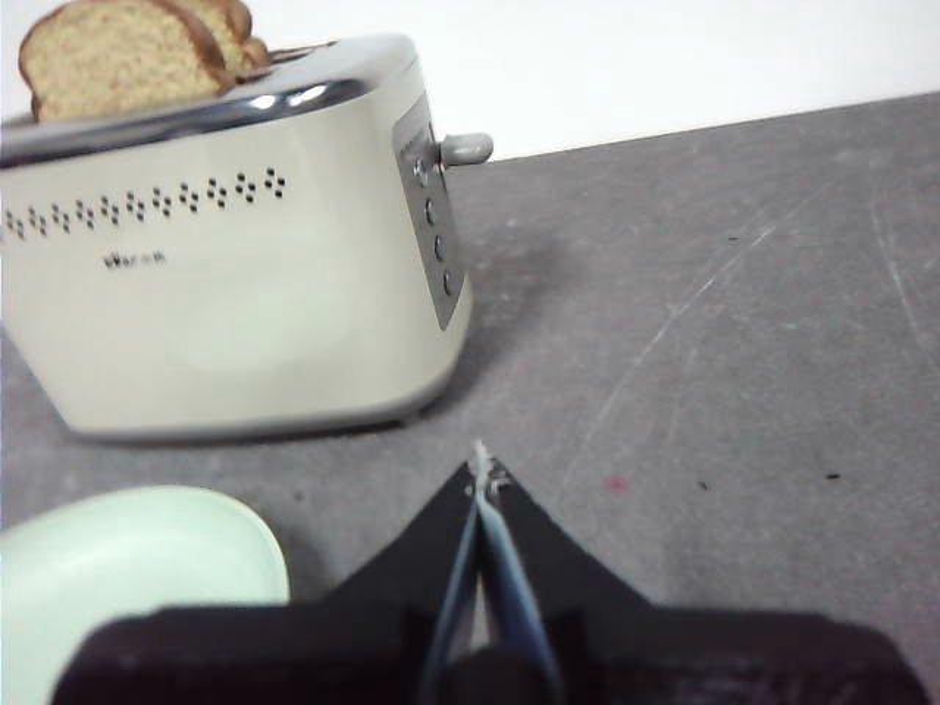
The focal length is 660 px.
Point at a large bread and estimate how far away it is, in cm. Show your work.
Position in the image: (115, 59)
Endpoints: (20, 68), (213, 39)
Span in pixels = sqrt((213 - 20)^2 + (68 - 39)^2) = 195 px
True span: about 9.4 cm
Depth = focal length * true span / span in pixels = 660 * 9.4 / 195 = 31.8 cm
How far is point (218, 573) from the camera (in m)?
0.289
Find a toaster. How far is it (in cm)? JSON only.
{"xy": [221, 250], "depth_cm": 30.0}
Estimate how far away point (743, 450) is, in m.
0.303
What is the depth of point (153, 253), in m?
0.304
